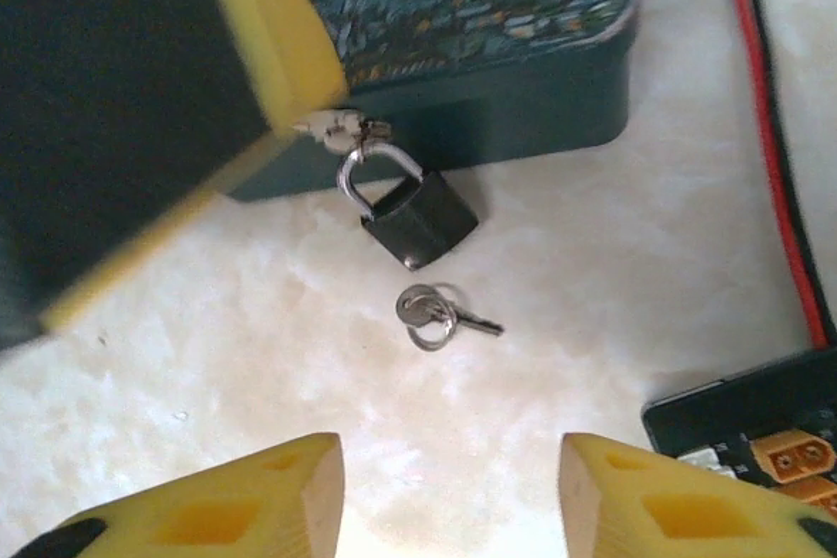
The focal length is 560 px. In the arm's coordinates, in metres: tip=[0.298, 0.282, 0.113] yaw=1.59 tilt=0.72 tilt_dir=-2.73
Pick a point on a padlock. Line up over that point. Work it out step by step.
Padlock: at (421, 219)
Where the gripper would land: (546, 414)
Offset right in the image ≈ -0.037 m
Offset up in the image ≈ 0.065 m
Image right, in the arm's axes = (cos(yaw), sin(yaw)) = (cos(1.59), sin(1.59)) = (-0.019, 1.000)
Image up, in the arm's axes = (-sin(yaw), cos(yaw)) = (-1.000, -0.019)
Move = offset right × image right + offset up × image up = -0.037 × (-0.019, 1.000) + 0.065 × (-1.000, -0.019) = (-0.064, -0.038) m
Goal = tip + move = (0.298, 0.282) + (-0.064, -0.038) = (0.234, 0.244) m
Distance to move = √((-0.064)² + (-0.038)²) = 0.074 m
Lined up before the move (within 0.02 m)? 0.074 ≥ 0.02, so no
